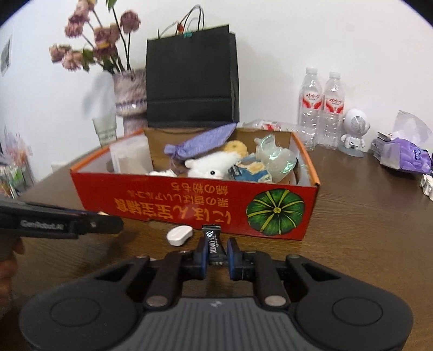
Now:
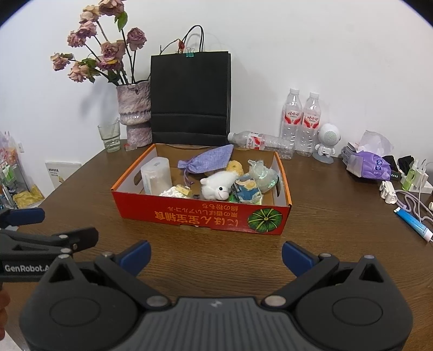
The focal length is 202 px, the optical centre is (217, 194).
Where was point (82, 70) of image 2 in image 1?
[75, 57]
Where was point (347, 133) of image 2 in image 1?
[377, 122]
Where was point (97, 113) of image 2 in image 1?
[98, 110]
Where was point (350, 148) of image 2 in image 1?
[382, 138]
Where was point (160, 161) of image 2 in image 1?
[137, 140]
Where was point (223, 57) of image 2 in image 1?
[224, 33]
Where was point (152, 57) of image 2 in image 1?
[148, 41]
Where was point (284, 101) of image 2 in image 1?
[301, 84]
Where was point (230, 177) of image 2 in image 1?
[227, 159]
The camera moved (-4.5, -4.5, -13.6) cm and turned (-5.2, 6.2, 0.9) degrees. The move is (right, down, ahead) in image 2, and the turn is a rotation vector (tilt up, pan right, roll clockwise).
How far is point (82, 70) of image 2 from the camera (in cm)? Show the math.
Same point in image 1: (75, 57)
Lens distortion: too large to triangulate
Depth by eye ≈ 42.9 cm
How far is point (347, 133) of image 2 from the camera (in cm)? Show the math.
Same point in image 1: (377, 122)
Lens distortion: too large to triangulate
Depth by eye ≈ 61.8 cm
